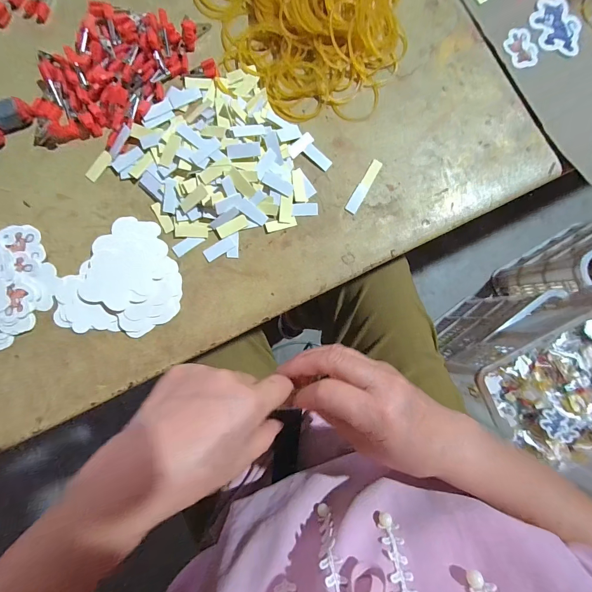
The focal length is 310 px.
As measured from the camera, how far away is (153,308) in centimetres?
26.8

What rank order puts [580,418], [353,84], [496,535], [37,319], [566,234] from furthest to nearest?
[566,234] → [580,418] → [353,84] → [37,319] → [496,535]

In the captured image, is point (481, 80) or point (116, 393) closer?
point (116, 393)

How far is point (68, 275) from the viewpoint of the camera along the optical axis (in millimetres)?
266

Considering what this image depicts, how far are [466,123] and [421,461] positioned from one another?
309mm

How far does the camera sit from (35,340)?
0.864ft

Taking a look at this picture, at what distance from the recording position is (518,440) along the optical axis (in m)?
0.71

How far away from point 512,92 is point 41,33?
440 mm

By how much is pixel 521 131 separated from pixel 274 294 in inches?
11.39

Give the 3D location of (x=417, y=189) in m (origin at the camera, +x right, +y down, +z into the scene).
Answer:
(0.116, -0.101, 0.300)

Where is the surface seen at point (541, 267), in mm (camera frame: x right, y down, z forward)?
(707, -81, 906)

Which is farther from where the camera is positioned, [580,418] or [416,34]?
[580,418]

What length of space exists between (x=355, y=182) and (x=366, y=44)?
125 mm

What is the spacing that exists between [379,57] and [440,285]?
0.89 meters

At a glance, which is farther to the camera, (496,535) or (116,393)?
(116,393)

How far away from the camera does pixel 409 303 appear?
41.2 centimetres

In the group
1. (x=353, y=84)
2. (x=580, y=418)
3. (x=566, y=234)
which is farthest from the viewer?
(x=566, y=234)

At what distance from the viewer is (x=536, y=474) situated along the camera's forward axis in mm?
276

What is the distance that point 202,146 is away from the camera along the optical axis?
0.26 metres

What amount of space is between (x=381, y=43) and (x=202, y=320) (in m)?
0.31

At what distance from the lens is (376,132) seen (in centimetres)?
29.8

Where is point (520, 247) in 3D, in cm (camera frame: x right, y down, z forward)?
(77.6, -16.6, 108.6)

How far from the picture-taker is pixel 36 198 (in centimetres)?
27.3
